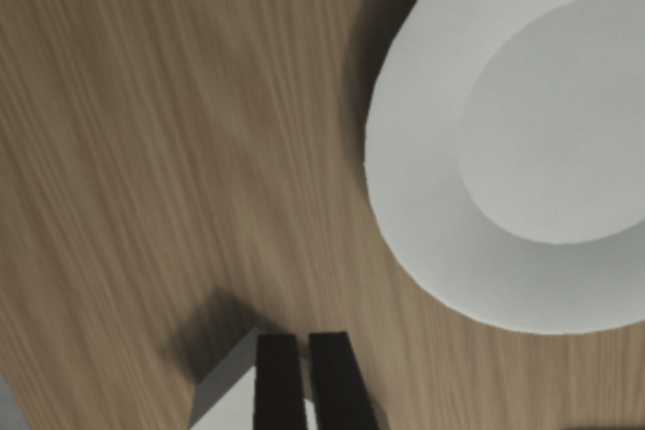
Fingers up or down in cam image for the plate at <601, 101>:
up
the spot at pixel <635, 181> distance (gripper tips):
181mm
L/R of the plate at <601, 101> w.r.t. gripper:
right
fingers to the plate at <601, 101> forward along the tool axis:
103mm
